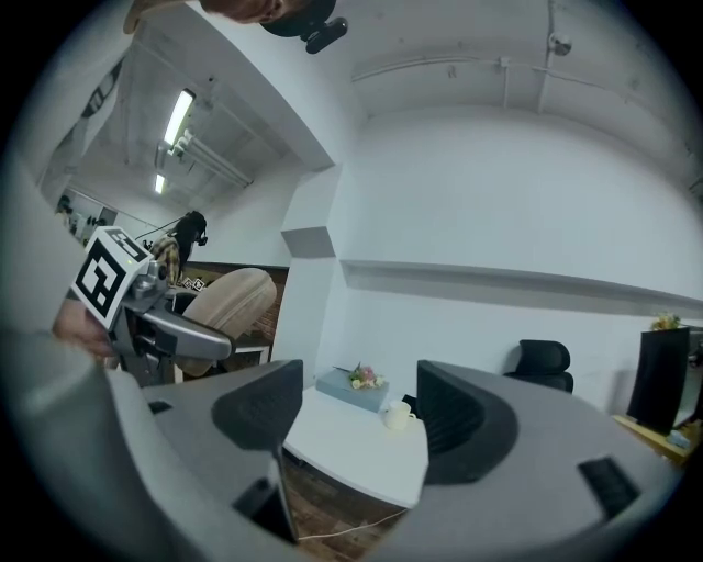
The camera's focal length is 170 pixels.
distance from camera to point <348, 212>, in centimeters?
107.5cm
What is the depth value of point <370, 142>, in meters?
1.219m
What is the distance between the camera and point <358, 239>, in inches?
39.4in
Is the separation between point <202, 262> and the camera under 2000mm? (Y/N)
N
